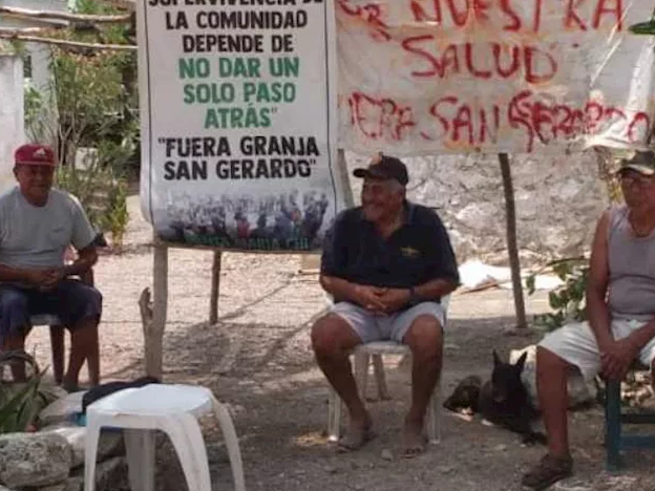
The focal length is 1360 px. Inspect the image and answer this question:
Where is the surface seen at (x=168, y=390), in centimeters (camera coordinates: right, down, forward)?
(-61, 55, 526)

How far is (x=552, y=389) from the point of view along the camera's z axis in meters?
5.51

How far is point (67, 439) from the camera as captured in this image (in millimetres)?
5253

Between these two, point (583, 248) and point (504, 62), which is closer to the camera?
point (504, 62)

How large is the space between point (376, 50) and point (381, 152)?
54 centimetres

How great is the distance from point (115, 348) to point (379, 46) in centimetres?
312

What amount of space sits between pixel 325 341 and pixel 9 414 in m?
1.38

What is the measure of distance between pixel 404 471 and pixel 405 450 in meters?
0.23

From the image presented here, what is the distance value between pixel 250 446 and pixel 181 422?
1.42m

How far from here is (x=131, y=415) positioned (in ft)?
16.3

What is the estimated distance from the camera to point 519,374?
21.0 feet

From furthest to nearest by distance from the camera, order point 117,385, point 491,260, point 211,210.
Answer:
point 491,260, point 211,210, point 117,385

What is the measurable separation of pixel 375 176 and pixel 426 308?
0.64 m

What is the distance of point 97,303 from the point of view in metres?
7.14

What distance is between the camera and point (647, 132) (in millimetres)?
7006

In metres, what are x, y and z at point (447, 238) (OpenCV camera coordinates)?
(0.55, -0.03, 6.28)

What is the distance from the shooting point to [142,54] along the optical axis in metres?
6.72

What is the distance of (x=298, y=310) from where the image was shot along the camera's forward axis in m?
10.7

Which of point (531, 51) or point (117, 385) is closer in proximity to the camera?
point (117, 385)

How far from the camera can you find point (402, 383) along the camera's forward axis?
25.3 ft

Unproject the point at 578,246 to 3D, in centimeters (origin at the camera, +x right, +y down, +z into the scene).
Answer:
(236, 1, 1271)

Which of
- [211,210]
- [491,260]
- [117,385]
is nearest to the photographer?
[117,385]

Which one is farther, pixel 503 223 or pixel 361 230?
pixel 503 223
